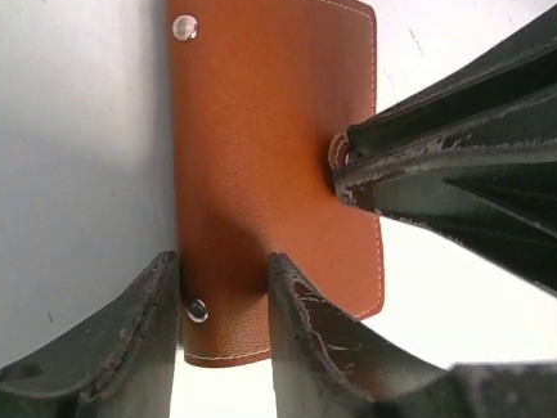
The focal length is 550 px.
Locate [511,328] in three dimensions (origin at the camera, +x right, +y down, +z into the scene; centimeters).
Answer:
(13.7, 7.1, 34.2)

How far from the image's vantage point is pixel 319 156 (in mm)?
165

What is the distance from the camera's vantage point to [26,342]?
122 millimetres

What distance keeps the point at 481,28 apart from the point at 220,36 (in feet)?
0.673

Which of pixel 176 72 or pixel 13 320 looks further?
pixel 176 72

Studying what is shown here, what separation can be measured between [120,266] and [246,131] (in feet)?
0.160

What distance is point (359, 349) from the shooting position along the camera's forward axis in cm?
8.4

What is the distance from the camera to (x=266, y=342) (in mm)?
158

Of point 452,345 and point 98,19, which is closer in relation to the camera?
point 98,19

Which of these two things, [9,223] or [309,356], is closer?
[309,356]

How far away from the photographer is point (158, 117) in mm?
147

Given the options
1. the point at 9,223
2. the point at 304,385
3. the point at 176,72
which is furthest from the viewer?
the point at 176,72

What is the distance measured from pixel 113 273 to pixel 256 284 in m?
0.039

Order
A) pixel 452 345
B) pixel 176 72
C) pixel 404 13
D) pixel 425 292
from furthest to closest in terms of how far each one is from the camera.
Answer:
pixel 452 345 > pixel 425 292 > pixel 404 13 > pixel 176 72

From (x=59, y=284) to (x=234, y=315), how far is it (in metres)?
0.047

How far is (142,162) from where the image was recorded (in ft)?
0.472

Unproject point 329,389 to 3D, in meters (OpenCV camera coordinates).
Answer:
(0.006, 0.020, 0.063)

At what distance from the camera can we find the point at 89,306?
134 mm

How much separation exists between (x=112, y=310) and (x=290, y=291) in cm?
3.6

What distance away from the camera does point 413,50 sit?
24.7cm

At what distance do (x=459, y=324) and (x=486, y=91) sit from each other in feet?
0.601

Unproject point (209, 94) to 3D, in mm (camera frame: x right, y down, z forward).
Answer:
(-18, -30, 142)

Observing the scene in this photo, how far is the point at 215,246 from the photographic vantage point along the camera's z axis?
0.146 meters
